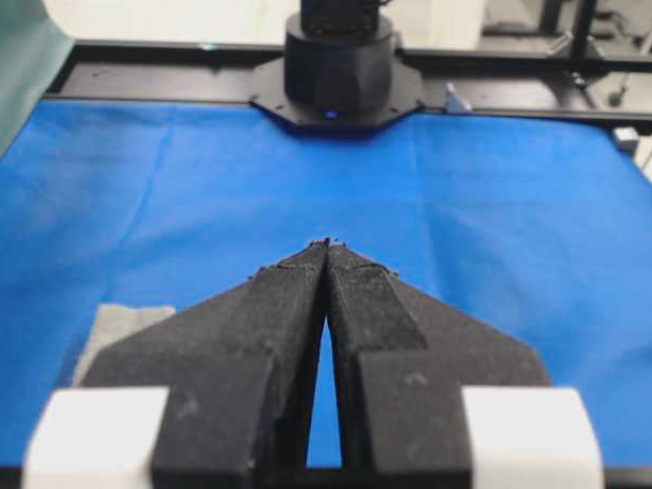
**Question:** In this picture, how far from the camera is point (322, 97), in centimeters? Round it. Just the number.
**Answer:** 74

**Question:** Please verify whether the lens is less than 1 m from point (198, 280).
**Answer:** Yep

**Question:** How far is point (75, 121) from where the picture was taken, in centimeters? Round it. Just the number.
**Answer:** 75

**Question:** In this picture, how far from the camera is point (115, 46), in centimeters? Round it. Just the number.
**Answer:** 89

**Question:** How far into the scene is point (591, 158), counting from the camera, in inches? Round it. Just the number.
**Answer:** 28

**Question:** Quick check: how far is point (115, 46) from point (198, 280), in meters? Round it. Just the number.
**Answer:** 0.49

